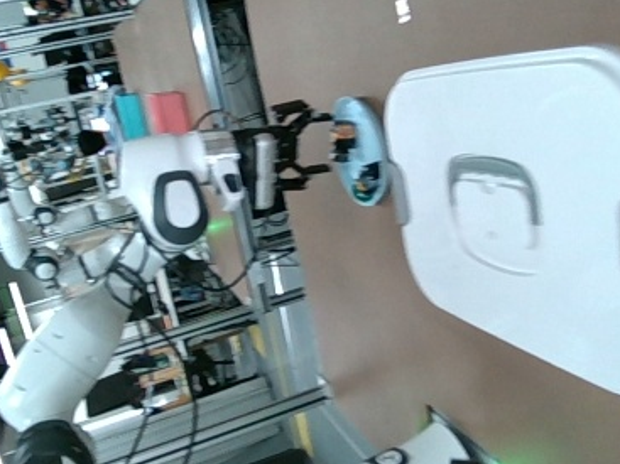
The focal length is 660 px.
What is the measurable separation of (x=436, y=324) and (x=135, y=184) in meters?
0.503

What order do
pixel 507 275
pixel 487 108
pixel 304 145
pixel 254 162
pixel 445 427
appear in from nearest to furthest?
pixel 487 108 < pixel 507 275 < pixel 254 162 < pixel 445 427 < pixel 304 145

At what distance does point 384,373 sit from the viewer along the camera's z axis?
1274mm

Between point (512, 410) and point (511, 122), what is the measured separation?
0.523 metres

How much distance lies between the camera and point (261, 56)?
1488mm

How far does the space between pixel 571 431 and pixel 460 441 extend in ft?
0.922

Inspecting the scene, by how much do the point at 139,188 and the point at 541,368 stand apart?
1.756 ft

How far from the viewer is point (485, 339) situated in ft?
2.904

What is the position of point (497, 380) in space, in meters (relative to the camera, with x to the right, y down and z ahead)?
(0.254, 0.202, 0.884)

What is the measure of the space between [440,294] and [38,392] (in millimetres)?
488

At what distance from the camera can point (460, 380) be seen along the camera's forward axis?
3.231 ft

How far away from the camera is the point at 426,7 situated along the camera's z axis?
0.815 m

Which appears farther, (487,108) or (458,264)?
(458,264)

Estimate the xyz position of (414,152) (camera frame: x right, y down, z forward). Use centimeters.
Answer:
(9.9, -7.5, 62.1)

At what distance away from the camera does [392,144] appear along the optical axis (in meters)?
0.658

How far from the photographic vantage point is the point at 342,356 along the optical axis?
4.923 feet

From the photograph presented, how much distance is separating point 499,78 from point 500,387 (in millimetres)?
539

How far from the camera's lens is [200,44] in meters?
2.097

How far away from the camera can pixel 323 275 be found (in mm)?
1467

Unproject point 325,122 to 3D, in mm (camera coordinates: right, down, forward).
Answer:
(28, -203, 1217)

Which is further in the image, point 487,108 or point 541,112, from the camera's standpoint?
point 487,108

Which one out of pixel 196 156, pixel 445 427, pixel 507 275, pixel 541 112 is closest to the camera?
pixel 541 112

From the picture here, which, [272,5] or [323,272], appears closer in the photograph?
[272,5]
